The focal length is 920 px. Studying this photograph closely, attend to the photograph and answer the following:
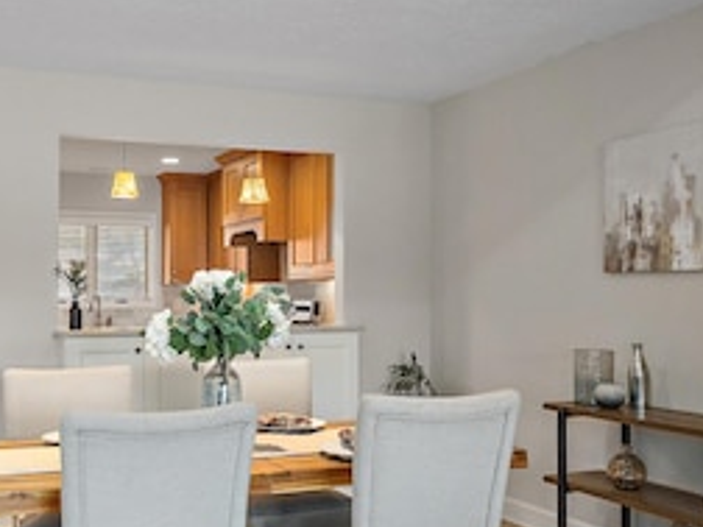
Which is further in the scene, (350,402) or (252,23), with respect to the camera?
(350,402)

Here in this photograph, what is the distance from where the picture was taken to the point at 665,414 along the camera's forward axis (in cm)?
378

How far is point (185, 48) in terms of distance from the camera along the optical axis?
427 cm

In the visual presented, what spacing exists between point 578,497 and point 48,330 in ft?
9.00

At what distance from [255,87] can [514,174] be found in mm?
1444

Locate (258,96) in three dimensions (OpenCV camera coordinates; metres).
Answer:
(-0.53, -0.90, 5.12)

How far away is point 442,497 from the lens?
2375 millimetres

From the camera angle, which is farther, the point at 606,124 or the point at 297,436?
the point at 606,124

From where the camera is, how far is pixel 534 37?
14.1 feet

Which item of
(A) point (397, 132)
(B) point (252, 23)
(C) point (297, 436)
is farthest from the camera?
(A) point (397, 132)

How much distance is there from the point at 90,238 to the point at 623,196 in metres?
5.28

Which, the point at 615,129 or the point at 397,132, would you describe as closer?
the point at 615,129

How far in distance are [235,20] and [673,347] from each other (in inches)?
88.7

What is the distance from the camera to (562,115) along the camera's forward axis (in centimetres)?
463

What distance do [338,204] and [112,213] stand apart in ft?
11.4

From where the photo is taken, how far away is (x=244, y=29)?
4017 mm

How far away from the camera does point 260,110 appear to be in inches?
202

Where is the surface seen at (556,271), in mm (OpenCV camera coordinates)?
(969, 53, 4621)

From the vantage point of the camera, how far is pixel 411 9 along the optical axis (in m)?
3.83

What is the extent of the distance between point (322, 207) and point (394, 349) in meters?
1.01

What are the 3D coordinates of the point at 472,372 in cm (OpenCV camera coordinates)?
(65, 61, 517)

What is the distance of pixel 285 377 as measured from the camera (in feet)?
12.1

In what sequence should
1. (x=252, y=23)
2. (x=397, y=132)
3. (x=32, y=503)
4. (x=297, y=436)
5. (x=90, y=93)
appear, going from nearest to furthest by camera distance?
(x=32, y=503) → (x=297, y=436) → (x=252, y=23) → (x=90, y=93) → (x=397, y=132)
